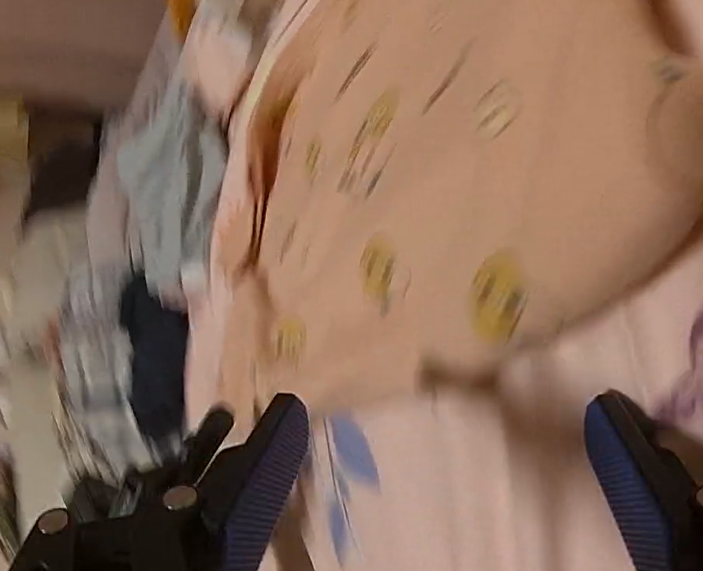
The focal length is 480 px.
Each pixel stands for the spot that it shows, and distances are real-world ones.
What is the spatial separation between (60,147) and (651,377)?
1.71 metres

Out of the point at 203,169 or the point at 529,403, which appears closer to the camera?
the point at 529,403

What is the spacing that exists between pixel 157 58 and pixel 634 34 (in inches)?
52.03

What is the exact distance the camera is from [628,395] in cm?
9.9

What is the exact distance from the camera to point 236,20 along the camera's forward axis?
39.8 centimetres

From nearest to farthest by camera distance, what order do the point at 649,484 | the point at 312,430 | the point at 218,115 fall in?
the point at 649,484 → the point at 312,430 → the point at 218,115

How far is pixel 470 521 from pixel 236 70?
501 mm

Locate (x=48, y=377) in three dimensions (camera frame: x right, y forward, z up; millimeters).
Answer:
(-827, 1090, -240)

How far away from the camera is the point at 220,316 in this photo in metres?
0.51

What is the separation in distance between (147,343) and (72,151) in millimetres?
986

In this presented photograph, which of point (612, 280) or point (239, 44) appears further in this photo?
point (239, 44)

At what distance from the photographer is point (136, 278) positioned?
72.5 cm

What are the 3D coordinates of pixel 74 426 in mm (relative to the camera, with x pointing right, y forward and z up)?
(-613, 886, -294)

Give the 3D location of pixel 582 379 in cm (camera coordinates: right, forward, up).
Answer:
(5.8, 11.1, -2.4)

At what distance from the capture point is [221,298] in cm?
50.4

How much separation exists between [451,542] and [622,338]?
97 mm

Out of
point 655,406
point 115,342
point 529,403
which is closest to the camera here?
point 655,406

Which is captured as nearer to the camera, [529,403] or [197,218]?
[529,403]

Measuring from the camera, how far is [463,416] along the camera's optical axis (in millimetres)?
150

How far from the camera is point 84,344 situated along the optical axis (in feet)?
3.10

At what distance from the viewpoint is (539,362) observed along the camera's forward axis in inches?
4.87

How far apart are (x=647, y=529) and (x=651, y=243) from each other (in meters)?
0.06

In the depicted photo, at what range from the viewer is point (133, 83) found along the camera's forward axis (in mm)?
1375
